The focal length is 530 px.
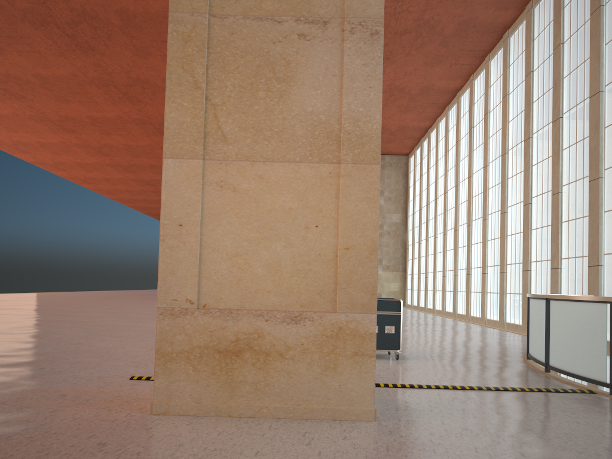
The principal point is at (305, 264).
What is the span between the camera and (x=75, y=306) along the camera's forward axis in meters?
34.3

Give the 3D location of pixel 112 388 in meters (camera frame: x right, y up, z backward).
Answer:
(-3.25, -2.08, -8.86)

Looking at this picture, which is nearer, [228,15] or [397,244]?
[228,15]

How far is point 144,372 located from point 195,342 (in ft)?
12.6

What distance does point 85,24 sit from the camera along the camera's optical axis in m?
32.3

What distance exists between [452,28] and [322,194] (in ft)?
94.1

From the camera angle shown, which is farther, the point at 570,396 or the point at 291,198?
the point at 570,396

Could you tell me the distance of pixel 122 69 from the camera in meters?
39.0

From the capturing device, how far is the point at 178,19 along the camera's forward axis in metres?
7.42

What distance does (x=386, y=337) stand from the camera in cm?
1337

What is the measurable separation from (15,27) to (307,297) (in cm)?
3483

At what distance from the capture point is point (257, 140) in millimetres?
7383

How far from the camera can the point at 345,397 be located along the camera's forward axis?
721 cm

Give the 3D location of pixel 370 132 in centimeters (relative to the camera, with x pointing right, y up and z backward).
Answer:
(90, 183, -736)

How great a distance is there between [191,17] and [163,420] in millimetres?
5539

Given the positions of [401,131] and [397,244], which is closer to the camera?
[401,131]

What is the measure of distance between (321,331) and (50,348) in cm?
936

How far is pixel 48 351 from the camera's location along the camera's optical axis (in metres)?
13.1

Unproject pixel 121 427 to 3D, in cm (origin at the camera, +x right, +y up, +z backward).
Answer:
(-228, -201, -653)

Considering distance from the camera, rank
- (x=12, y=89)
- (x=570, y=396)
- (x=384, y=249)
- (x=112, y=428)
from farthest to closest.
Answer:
(x=384, y=249) → (x=12, y=89) → (x=570, y=396) → (x=112, y=428)

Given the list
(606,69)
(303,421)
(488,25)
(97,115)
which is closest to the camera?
(303,421)

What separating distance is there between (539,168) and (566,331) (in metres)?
18.4

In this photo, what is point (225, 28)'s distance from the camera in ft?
24.4
